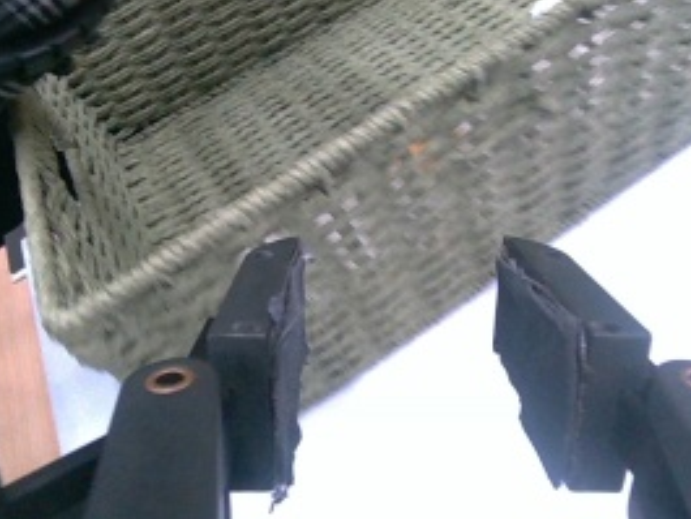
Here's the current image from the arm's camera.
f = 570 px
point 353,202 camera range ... 18cm.
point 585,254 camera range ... 25cm.
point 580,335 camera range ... 7cm.
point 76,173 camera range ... 28cm.
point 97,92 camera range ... 37cm.
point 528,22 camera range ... 17cm.
